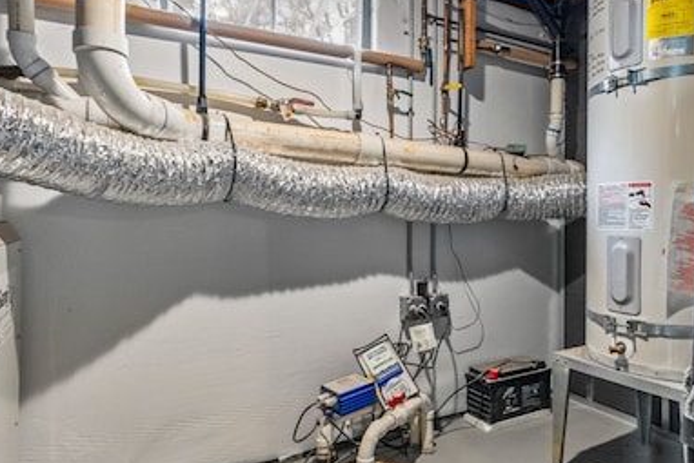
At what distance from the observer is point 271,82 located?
2.32m

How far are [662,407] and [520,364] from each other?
2.40ft

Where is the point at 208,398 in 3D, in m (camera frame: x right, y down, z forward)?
(-0.57, 0.70, 2.22)

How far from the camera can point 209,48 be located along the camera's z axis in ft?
7.24

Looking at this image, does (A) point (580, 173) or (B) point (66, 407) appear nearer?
(B) point (66, 407)

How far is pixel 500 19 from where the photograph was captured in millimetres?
2801

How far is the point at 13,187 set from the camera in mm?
1931

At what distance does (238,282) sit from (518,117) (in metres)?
1.85

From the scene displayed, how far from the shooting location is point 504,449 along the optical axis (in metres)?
2.31

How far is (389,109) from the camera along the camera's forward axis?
8.25ft

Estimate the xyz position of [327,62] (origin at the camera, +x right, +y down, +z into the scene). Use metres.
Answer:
(-0.08, -0.81, 2.41)

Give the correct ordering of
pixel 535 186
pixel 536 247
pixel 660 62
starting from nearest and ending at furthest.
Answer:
1. pixel 660 62
2. pixel 535 186
3. pixel 536 247

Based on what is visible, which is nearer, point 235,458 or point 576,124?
point 235,458

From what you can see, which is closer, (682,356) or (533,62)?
(682,356)

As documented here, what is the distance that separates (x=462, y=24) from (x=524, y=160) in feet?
2.71

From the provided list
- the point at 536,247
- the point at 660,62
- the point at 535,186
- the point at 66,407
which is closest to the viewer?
the point at 660,62

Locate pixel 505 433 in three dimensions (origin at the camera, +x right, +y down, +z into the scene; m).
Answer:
(0.82, 1.02, 2.48)

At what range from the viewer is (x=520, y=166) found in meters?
2.50

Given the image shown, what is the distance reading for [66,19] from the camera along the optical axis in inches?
78.6

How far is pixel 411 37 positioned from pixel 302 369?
1763 millimetres

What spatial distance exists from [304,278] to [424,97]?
1.14 meters

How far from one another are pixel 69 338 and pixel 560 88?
264 cm

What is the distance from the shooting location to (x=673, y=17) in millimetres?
1548
